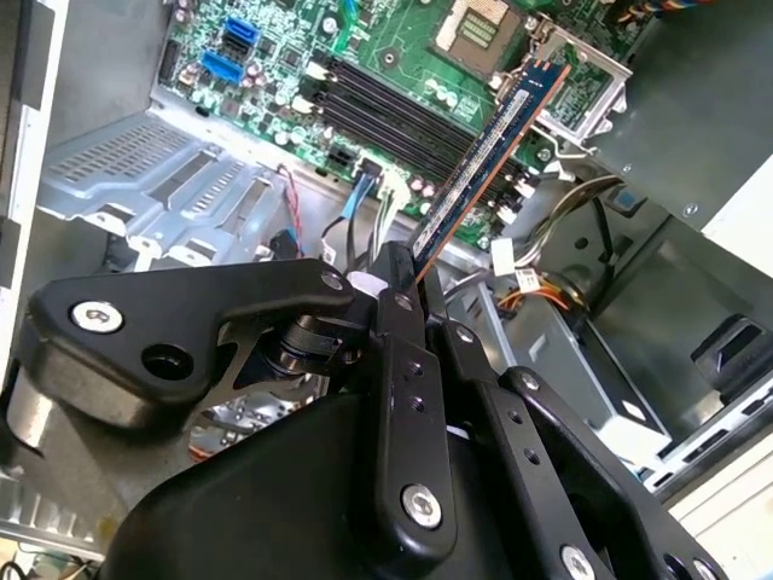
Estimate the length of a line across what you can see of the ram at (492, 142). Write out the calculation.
Physical size ≈ 6.5 cm
Edges: (412, 253), (550, 63)
Size in pixels = √((550 - 412)² + (253 - 63)²) = 235 px
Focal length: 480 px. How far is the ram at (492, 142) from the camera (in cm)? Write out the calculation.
Distance = focal length × physical size / size in pixels = 480 × 6.5 / 235 = 13.3 cm
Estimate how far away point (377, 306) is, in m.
0.12
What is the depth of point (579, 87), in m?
0.29
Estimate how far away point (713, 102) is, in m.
0.21
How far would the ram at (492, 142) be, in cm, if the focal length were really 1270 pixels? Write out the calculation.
Distance = focal length × physical size / size in pixels = 1270 × 6.5 / 235 = 35.1 cm
